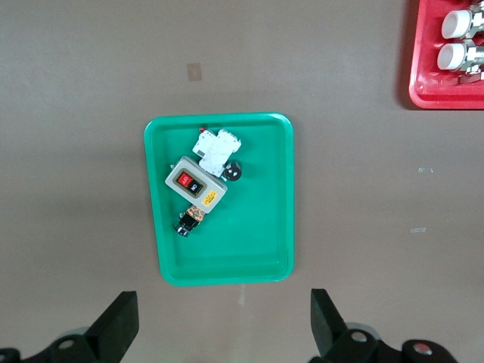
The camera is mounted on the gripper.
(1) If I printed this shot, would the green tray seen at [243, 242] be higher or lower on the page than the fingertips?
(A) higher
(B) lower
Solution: (A) higher
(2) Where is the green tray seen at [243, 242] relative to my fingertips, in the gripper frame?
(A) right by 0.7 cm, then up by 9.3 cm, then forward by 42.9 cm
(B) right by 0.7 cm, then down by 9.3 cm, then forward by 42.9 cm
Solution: (B) right by 0.7 cm, then down by 9.3 cm, then forward by 42.9 cm
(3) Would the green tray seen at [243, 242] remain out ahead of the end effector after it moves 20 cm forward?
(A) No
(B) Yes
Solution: (B) Yes
